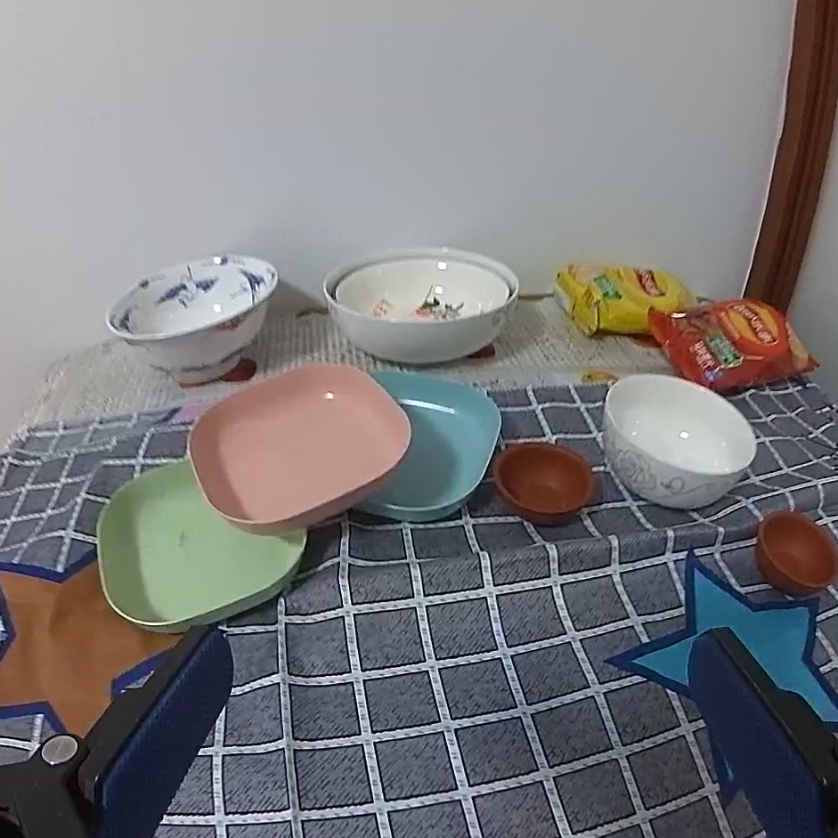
Q: To put the green plate at (x=187, y=547) dead centre, is aiming the camera a bit more to the right the correct fix?
Options: yes | no
A: no
Q: Seen through the front of a slide of this image, which side holds the blue-patterned bowl at (x=193, y=311), left or right?
Options: left | right
A: left
